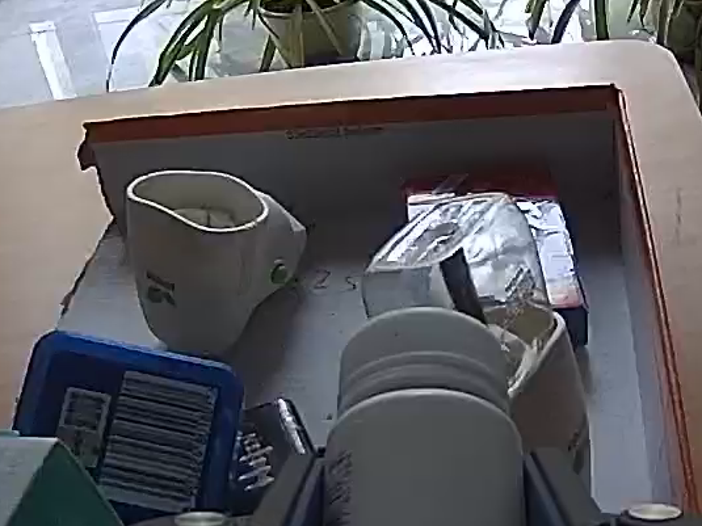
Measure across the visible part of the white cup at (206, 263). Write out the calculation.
Real span ≈ 6.1 cm
Endpoints: (130, 263), (298, 263)
Span in the image = 298 − 130 = 168 px
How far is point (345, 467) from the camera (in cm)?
13.1
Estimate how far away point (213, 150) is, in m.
0.411
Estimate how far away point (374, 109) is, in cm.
39.9
